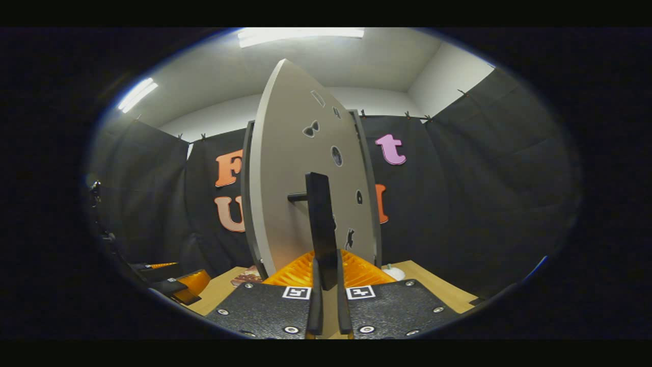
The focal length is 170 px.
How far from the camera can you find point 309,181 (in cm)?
6.4

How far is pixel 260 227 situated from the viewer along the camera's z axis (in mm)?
60

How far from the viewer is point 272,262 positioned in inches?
2.26

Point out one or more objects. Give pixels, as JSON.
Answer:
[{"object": "door", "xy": [290, 193]}]

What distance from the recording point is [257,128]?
70 millimetres

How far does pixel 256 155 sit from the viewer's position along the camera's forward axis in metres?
0.066
